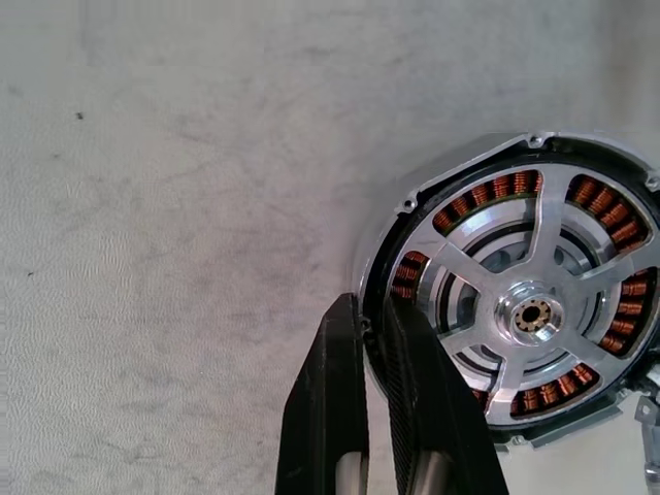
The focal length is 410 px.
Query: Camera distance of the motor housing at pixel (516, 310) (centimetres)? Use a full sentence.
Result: The motor housing at pixel (516, 310) lies at roughly 9.3 centimeters from the camera.
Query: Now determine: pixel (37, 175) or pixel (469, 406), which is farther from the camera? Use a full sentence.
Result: In this photo, of pixel (37, 175) and pixel (469, 406), the more distant one is pixel (37, 175).
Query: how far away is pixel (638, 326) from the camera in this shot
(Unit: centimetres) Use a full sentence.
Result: Along the camera's viewing axis, pixel (638, 326) is 9.9 centimeters out.
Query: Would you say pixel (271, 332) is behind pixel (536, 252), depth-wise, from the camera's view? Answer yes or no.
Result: Yes.
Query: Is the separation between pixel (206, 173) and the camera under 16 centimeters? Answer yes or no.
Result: Yes.
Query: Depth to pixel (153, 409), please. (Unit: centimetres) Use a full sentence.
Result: The range from the camera to pixel (153, 409) is 12.0 centimeters.
